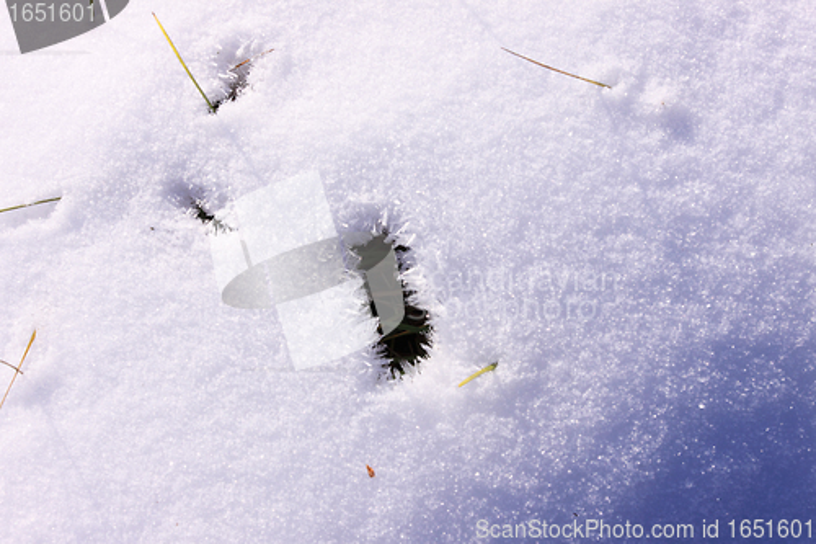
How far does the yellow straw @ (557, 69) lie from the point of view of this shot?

29.5 centimetres

